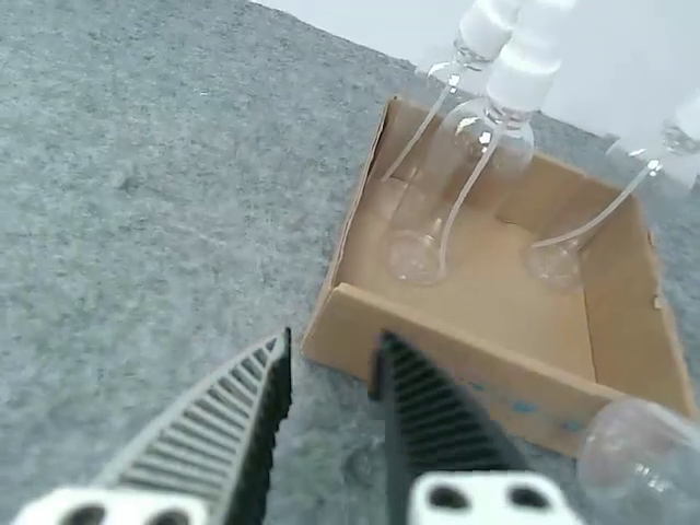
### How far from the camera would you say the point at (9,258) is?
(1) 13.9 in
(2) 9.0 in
(2) 9.0 in

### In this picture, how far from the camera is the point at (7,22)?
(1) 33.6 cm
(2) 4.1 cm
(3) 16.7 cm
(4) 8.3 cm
(1) 33.6 cm

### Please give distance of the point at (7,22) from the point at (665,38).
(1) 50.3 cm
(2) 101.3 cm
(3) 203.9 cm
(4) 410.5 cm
(1) 50.3 cm

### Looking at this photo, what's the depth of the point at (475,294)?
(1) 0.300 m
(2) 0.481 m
(1) 0.300 m

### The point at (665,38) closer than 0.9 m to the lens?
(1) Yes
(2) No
(1) Yes

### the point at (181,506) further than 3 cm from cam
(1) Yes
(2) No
(1) Yes

